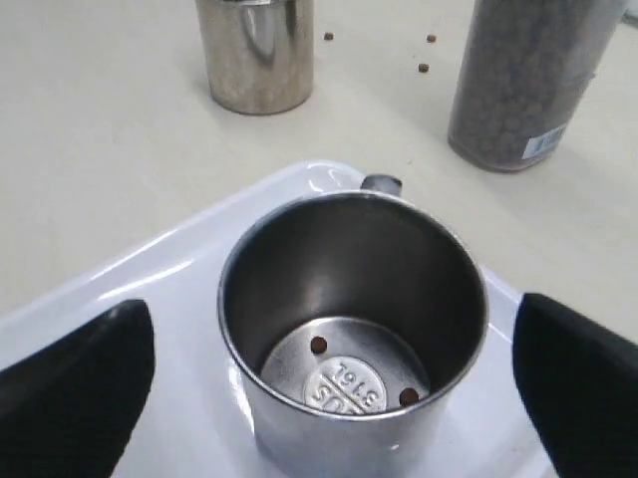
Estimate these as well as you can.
1. Give the depth of the spot at column 371, row 41 relative to the camera. Answer in a sentence.
In this image, the depth of the spot at column 371, row 41 is roughly 44.9 cm.
2. How far apart are the spot at column 371, row 41 and the spot at column 159, row 279 in real space, point to point? Answer in a sentence.
The 3D distance between the spot at column 371, row 41 and the spot at column 159, row 279 comes to 29.9 cm.
3. What's the depth to the spot at column 614, row 75? Answer in a sentence.
The range from the camera to the spot at column 614, row 75 is 43.5 cm.
4. i need the depth for the spot at column 16, row 131
Answer in a sentence.
The spot at column 16, row 131 has a depth from the camera of 34.6 cm.
5. Find the depth of the spot at column 133, row 65. Answer in a sentence.
Judging by eye, the spot at column 133, row 65 is 40.8 cm from the camera.
6. Check: the spot at column 291, row 372 nearer than 41 cm to camera?
yes
7. Please report the distance between the lens and the spot at column 211, row 283. Answer in a sentence.
The spot at column 211, row 283 is at a depth of 26.7 cm.
